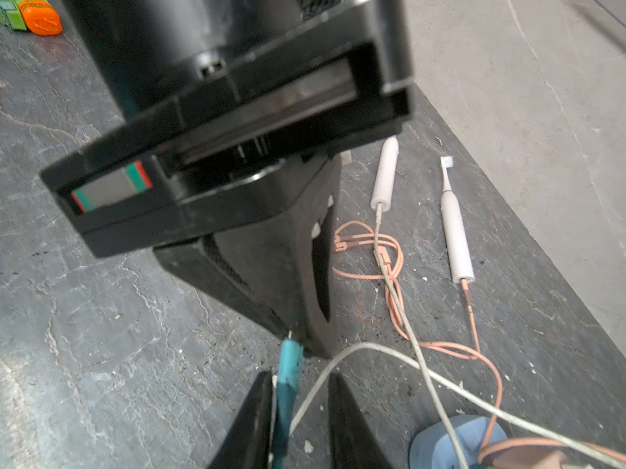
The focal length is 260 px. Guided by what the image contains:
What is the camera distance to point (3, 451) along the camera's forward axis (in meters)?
0.14

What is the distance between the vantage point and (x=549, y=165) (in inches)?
17.94

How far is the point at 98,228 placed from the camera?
6.1cm

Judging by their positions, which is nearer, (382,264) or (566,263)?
(382,264)

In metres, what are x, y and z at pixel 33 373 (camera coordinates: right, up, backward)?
(-0.180, -0.083, -0.162)

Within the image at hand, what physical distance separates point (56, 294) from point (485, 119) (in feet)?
2.13

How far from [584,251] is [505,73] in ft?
1.01

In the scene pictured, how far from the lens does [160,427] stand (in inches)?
6.91

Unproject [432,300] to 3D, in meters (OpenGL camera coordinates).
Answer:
(0.143, -0.074, -0.322)

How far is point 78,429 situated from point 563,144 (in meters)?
0.66

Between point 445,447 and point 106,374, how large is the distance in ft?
0.87

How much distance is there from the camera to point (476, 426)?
0.775 ft

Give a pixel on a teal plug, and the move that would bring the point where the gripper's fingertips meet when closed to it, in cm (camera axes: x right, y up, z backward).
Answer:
(288, 365), offset (-0.6, 1.0, 0.8)

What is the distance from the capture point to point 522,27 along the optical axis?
1.434 ft

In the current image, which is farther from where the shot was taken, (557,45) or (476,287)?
(557,45)

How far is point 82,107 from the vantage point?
0.25m

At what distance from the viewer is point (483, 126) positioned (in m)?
0.51

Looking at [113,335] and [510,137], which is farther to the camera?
[510,137]
